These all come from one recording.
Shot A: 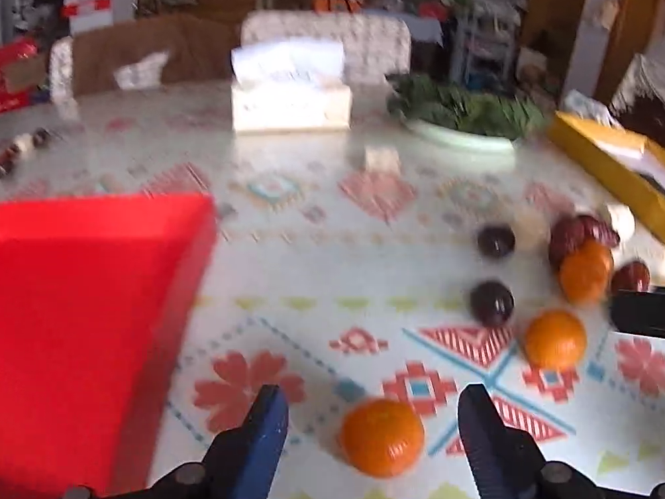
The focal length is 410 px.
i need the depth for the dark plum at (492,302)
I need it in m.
0.228
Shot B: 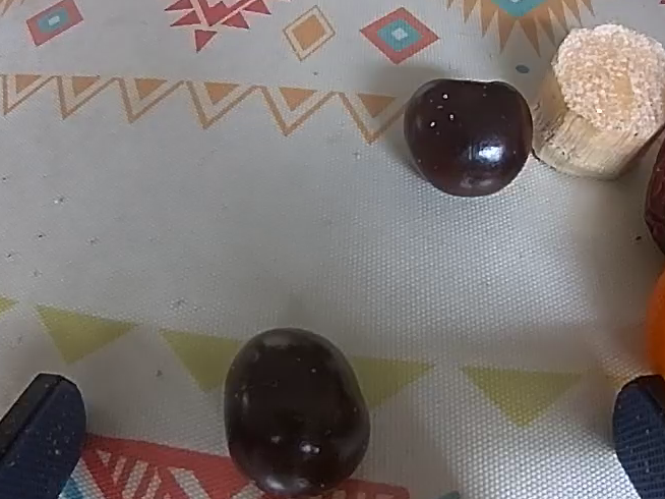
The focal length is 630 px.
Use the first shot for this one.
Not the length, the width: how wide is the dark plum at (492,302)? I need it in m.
0.028
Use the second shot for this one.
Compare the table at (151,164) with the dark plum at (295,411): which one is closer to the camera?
dark plum
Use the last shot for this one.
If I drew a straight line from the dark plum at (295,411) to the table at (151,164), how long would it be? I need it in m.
0.082
